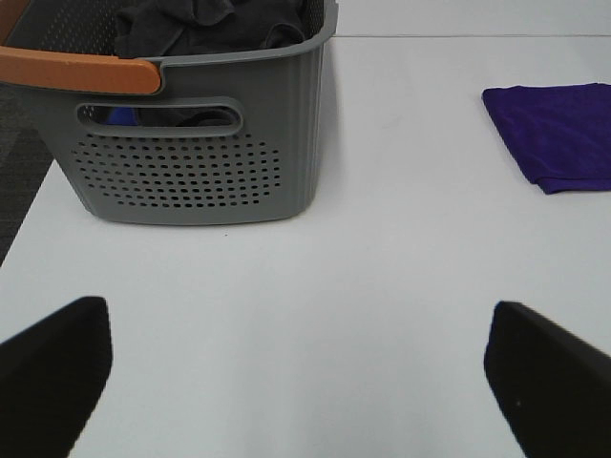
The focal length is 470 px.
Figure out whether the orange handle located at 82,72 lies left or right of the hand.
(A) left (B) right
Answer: (A) left
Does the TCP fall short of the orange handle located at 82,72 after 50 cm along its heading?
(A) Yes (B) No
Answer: (B) No
